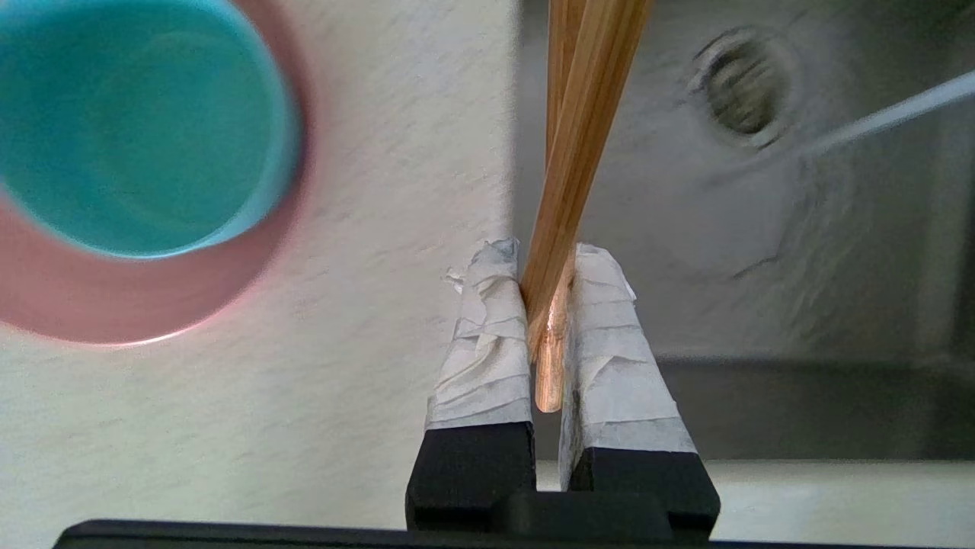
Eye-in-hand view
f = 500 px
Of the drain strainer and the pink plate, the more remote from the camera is the drain strainer.
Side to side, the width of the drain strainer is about 11.8 cm.
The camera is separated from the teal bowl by 23.9 cm.
